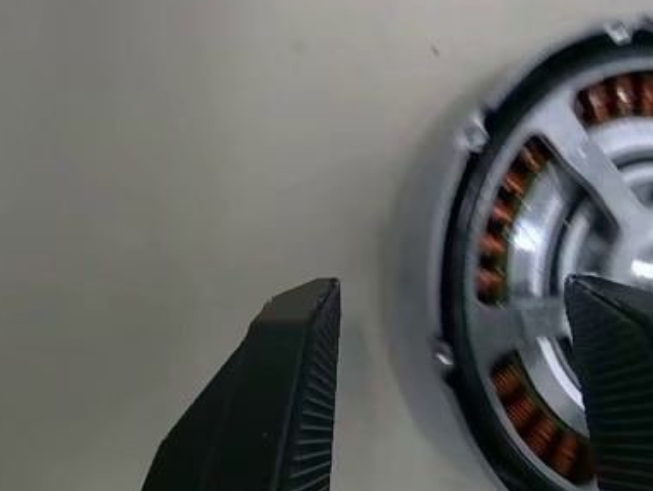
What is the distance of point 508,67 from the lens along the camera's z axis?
0.127 meters

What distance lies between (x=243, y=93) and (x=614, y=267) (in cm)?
7.1

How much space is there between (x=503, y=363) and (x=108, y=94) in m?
0.081

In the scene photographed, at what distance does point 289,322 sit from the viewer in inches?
3.28

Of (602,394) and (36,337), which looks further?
(36,337)

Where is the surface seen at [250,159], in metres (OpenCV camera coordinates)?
(-0.013, -0.015, 0.120)

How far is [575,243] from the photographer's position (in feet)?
0.375

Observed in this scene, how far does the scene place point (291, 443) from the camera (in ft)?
0.213

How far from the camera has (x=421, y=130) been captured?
12.4 centimetres

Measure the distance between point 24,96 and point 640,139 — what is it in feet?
0.345

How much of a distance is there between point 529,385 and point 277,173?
5.7cm

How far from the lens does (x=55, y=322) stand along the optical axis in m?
0.113

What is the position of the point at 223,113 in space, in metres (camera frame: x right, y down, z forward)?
(-0.018, -0.023, 0.119)

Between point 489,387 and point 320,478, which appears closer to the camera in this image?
point 320,478

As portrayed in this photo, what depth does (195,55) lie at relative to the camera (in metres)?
0.118

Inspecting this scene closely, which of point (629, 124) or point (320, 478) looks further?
point (629, 124)

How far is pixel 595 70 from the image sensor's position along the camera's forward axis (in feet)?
0.364

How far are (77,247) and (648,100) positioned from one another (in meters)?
0.102

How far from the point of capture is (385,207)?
0.403 feet

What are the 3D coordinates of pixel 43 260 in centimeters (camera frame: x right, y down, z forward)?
(-4.6, 0.2, 11.4)

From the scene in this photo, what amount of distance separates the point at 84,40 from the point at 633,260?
0.099 m
